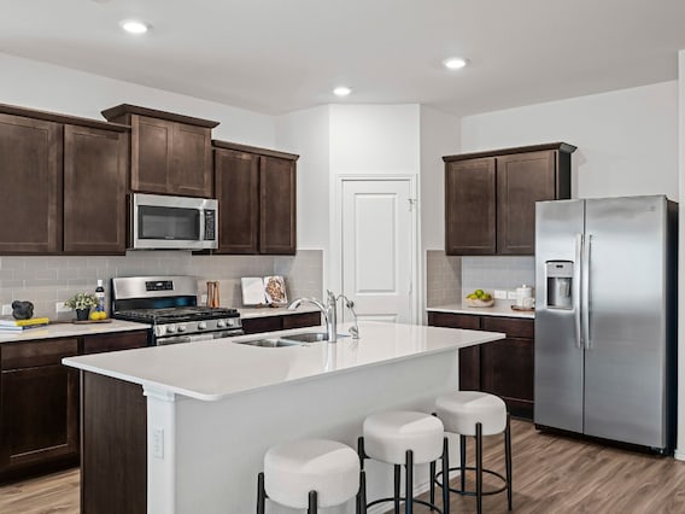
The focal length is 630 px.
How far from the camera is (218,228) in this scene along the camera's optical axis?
538 centimetres

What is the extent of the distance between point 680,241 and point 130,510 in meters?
3.84

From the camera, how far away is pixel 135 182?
4696mm

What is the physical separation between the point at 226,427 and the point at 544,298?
3033 millimetres

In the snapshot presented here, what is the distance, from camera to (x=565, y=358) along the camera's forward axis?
477cm

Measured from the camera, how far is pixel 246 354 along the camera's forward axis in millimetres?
3103

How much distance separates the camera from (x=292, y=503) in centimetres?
240

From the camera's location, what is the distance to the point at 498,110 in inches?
244

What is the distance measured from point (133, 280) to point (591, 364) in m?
3.51

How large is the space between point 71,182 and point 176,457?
257 centimetres

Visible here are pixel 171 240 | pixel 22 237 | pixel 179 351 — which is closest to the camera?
pixel 179 351

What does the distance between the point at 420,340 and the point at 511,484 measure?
3.38 feet

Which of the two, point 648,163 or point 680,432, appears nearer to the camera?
point 680,432

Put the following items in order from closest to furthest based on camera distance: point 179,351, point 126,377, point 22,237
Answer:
1. point 126,377
2. point 179,351
3. point 22,237

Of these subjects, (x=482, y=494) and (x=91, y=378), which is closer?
(x=91, y=378)

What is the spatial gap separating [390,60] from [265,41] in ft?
3.16

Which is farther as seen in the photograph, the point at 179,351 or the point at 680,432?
the point at 680,432

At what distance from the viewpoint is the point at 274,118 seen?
6.32 metres

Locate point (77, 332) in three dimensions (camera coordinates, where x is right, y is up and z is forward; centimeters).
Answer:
(-169, -48, 402)

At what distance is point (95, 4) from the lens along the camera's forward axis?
349 cm

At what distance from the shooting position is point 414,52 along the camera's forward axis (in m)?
4.42

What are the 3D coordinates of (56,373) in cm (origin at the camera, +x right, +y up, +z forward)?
(-180, -73, 395)

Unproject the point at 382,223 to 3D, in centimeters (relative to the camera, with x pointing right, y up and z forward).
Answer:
(38, 31, 593)
